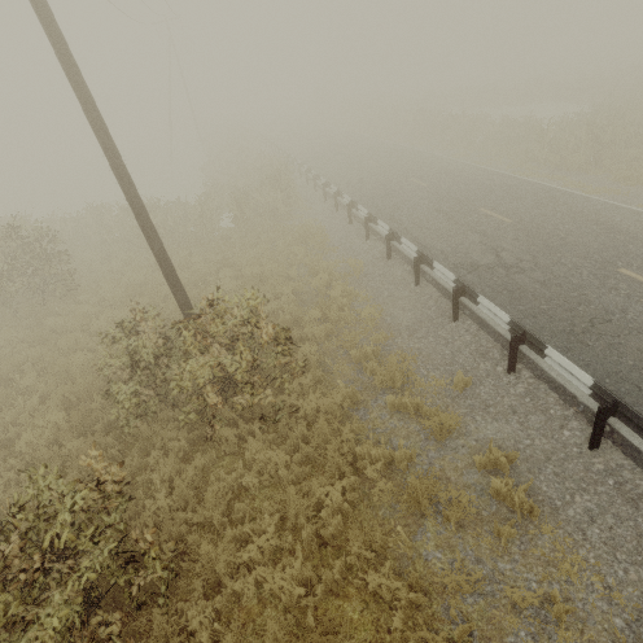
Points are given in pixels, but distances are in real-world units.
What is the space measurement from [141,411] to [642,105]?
26828mm

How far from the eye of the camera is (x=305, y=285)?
1271cm

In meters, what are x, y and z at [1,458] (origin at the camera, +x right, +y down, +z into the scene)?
(-6.58, 2.80, 8.23)

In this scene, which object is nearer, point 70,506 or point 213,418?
point 70,506

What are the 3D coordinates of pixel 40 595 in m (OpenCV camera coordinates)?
(-2.90, 2.81, 4.19)

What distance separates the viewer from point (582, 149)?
18658 mm

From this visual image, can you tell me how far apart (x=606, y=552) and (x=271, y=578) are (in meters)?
4.06

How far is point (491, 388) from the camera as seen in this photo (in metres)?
7.94

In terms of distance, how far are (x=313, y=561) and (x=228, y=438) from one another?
2578mm

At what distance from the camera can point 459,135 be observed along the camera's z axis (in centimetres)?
2703

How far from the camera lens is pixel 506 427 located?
23.4ft

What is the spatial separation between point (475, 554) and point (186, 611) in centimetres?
374

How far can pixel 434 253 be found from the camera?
12.8m

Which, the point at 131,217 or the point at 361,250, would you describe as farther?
the point at 131,217

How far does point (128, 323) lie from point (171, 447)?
265cm

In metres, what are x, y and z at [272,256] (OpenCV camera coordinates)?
(-1.80, -2.40, 14.87)

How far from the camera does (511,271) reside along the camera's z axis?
36.3 ft

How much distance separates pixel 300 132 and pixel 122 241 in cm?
2876

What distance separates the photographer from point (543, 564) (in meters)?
5.31

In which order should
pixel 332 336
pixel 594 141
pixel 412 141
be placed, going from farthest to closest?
pixel 412 141 > pixel 594 141 > pixel 332 336

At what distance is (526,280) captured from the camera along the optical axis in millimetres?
10571

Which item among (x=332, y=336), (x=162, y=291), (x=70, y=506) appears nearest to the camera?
(x=70, y=506)

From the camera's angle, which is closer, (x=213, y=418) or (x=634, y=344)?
(x=213, y=418)
